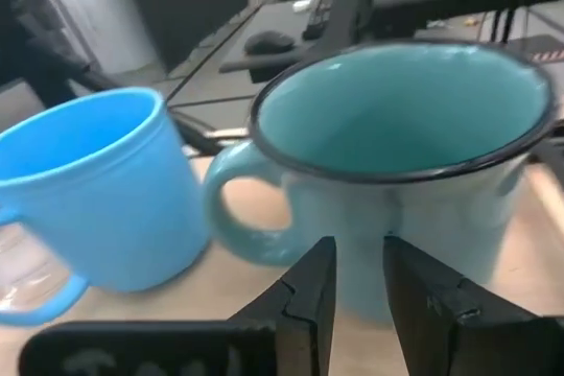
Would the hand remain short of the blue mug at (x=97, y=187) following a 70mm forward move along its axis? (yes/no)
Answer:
no
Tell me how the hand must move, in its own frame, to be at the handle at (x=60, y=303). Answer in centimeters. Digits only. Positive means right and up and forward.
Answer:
[-14.1, -5.4, 3.7]
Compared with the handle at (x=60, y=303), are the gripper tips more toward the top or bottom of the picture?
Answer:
top
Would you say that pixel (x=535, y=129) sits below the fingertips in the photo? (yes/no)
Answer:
no
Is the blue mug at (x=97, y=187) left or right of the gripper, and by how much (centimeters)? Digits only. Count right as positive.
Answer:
-10.6
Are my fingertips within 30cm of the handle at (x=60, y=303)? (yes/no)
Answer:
yes
